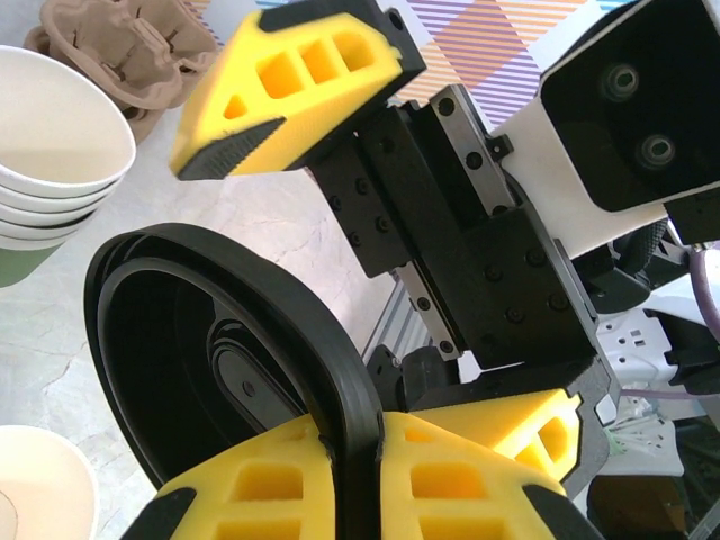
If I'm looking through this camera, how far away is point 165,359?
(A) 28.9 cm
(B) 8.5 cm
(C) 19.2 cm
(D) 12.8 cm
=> (D) 12.8 cm
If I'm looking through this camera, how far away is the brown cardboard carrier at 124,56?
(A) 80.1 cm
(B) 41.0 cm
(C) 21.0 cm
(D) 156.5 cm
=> (B) 41.0 cm
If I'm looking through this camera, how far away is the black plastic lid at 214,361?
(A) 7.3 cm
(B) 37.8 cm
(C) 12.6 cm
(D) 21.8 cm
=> (C) 12.6 cm
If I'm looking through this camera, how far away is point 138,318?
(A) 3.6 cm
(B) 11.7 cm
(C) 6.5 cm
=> (B) 11.7 cm
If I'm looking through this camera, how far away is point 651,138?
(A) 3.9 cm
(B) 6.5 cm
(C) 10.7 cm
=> (C) 10.7 cm
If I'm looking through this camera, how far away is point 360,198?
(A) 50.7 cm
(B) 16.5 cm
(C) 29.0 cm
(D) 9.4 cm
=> (B) 16.5 cm
